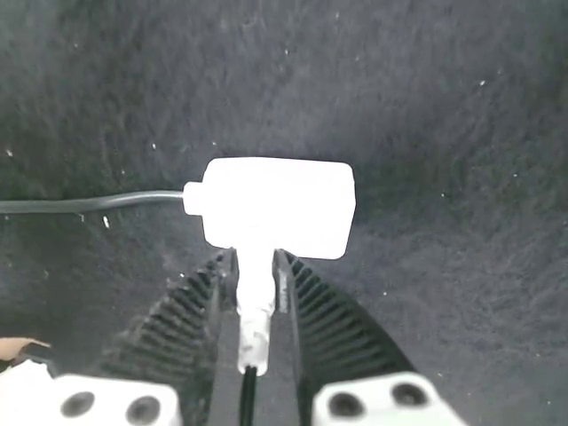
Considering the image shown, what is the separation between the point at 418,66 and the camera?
4.65 inches

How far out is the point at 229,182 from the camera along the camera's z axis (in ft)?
0.420

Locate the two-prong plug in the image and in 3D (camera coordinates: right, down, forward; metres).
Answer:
[255,297], at (-0.007, 0.027, 0.120)

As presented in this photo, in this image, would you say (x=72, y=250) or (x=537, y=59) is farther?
(x=72, y=250)

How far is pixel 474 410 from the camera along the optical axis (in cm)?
22.2

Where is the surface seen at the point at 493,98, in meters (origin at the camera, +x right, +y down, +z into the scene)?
(0.065, -0.033, 0.123)

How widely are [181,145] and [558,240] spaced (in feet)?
0.472

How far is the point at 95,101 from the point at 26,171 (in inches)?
1.62

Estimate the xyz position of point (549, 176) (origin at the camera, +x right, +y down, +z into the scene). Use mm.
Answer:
(92, -11, 137)

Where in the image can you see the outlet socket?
[276,204]

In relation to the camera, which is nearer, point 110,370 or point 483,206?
point 110,370

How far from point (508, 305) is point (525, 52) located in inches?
4.28

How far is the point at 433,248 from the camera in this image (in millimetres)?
158

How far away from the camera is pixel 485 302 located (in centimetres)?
17.4

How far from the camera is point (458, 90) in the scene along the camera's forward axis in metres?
0.122

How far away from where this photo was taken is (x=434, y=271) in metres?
0.164

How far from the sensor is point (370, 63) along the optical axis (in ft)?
0.388

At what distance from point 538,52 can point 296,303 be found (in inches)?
3.87

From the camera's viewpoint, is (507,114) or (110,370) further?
(507,114)
